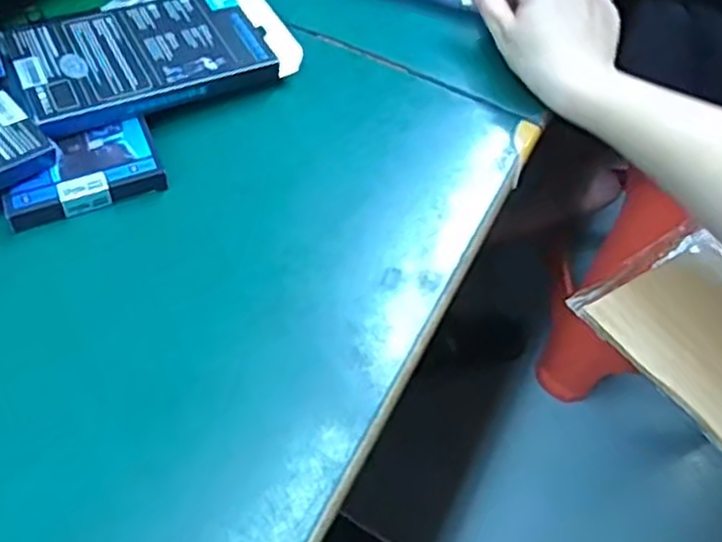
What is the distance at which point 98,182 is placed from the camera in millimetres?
431

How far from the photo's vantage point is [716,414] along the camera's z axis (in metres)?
0.43

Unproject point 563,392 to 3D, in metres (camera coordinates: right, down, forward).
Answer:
(0.300, 0.176, 1.155)

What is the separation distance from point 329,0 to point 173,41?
0.15 meters

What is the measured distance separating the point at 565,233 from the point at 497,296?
14.4 centimetres

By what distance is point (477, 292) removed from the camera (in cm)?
118.2

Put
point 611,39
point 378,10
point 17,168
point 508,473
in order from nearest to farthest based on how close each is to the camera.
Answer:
point 17,168 < point 611,39 < point 378,10 < point 508,473

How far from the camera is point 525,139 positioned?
500 mm

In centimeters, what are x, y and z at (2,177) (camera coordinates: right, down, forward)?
(-20.9, -5.5, 40.7)

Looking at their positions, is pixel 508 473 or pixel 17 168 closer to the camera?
pixel 17 168

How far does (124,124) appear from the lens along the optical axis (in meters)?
0.46

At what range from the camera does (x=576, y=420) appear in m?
1.02

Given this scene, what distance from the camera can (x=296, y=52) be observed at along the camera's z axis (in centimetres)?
50.0

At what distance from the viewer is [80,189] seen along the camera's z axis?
16.78 inches

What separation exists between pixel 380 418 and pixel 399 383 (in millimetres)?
22

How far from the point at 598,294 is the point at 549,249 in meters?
0.68

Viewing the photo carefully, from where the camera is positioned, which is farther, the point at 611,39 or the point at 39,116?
the point at 611,39

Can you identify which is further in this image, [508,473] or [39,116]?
[508,473]

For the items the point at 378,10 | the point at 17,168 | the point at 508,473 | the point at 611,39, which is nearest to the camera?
the point at 17,168

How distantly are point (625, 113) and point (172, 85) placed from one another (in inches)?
11.27

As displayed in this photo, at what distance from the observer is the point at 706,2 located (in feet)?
2.64

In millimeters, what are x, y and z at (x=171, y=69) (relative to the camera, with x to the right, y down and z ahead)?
(-127, -135, 467)

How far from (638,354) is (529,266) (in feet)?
2.38
